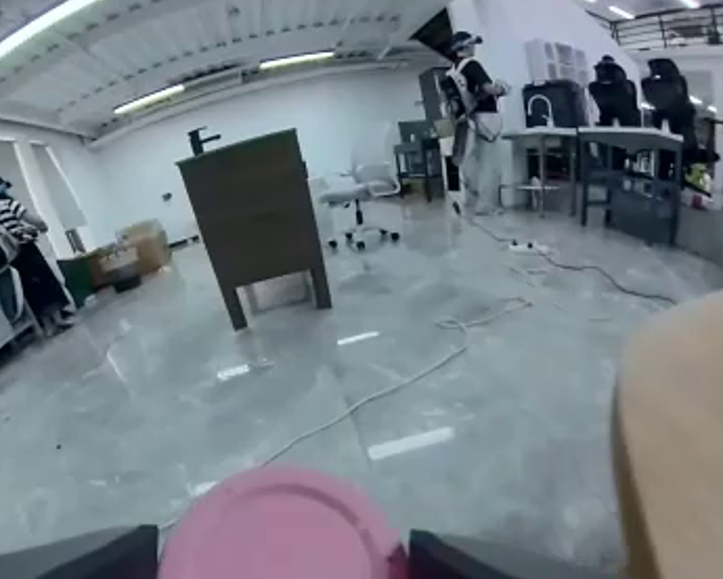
### If I'm looking through this camera, how far away is point (126, 483)?
Roughly 1.8 ft.

### Which sits closer to the camera, point (248, 210) or point (177, 307), in this frame?
Point (248, 210).

### How far into the scene is point (193, 393), counting from the camera?
Roughly 2.9 ft.

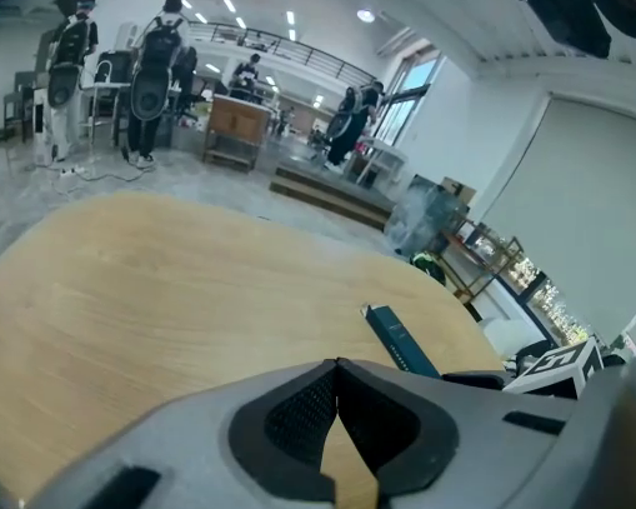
### If I'm looking through this camera, how far away is the box at (400, 338)?
Roughly 0.8 ft.

### Which sits closer to the camera, point (260, 360) or point (486, 195), in this frame?
Point (260, 360).

### How far into the scene is point (296, 178), counting from the camera?
Roughly 7.2 ft.

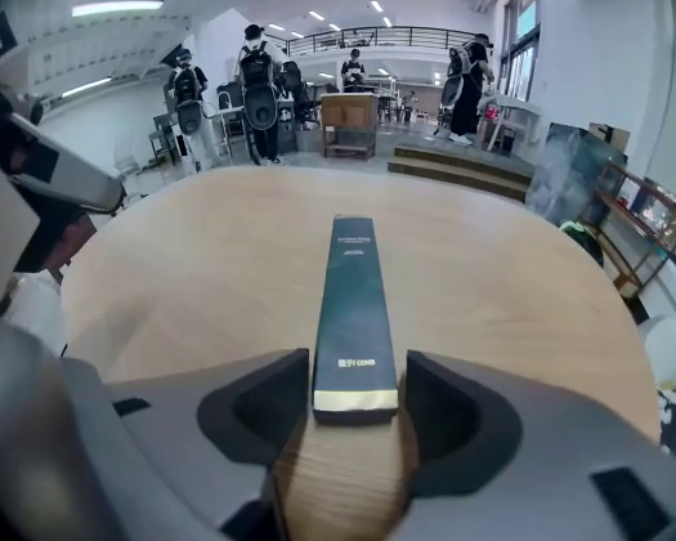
### If I'm looking through this camera, how far away is the round wooden table at (198, 262)?
Roughly 0.7 ft.

### Which sits closer to the camera, point (178, 280) or the long dark teal box at (354, 312), in this frame?
The long dark teal box at (354, 312).

### How far into the scene is point (469, 148), counting from the camera?
Roughly 5.8 ft.

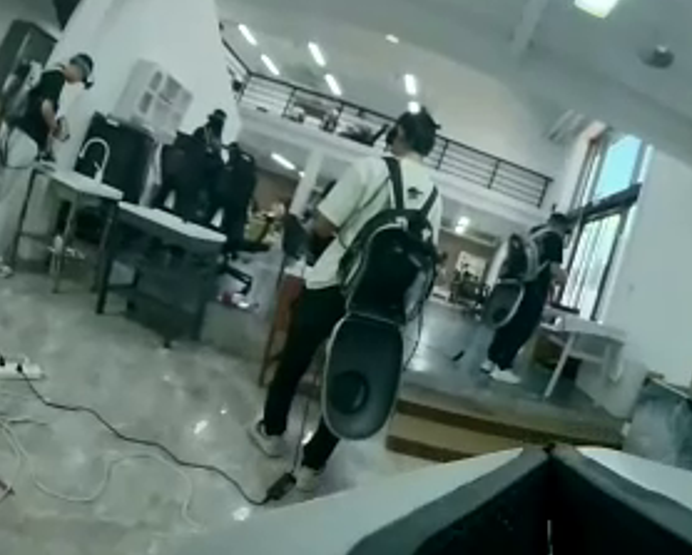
### If I'm looking through this camera, how far away is point (563, 359)?
Roughly 8.7 ft.

### How far into the scene is point (643, 357), counting from the camera?
Roughly 8.0 ft.

